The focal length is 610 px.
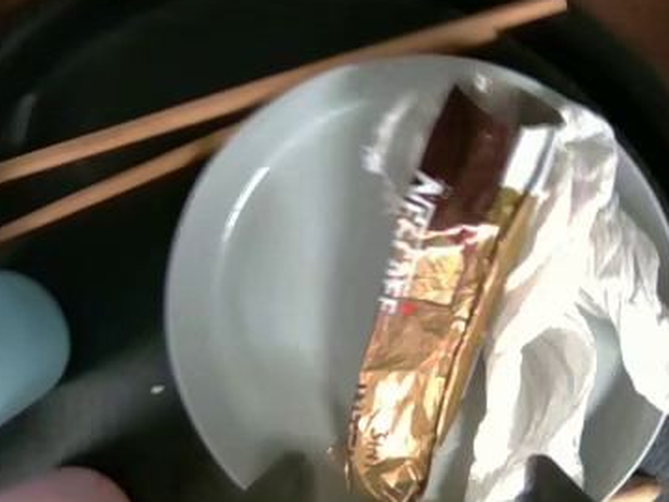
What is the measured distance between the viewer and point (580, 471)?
0.212 m

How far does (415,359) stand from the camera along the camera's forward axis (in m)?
0.200

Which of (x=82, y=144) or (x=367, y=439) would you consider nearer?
(x=367, y=439)

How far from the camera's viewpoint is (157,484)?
10.74 inches

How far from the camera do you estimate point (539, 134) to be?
185 mm

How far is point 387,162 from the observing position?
0.758ft

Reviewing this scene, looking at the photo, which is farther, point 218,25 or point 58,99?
point 58,99

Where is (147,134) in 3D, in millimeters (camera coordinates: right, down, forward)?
(-72, -46, 249)

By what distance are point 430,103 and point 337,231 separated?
0.061 m

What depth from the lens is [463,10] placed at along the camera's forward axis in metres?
0.217

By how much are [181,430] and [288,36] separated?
170 millimetres

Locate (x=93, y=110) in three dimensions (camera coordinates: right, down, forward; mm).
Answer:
(-98, -58, 263)

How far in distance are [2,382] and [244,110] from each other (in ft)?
0.431

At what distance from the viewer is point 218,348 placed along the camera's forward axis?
0.248 meters

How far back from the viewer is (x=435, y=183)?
7.17 inches

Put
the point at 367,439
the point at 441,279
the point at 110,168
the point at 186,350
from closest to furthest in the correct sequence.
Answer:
1. the point at 441,279
2. the point at 367,439
3. the point at 186,350
4. the point at 110,168

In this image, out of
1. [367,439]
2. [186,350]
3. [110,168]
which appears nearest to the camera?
[367,439]

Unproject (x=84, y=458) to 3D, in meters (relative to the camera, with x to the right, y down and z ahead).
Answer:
(-0.109, 0.092, 0.281)

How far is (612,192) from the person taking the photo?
197mm

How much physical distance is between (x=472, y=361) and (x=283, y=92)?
0.399 feet

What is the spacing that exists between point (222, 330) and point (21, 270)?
9.7 cm

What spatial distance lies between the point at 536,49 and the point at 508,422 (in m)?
0.140
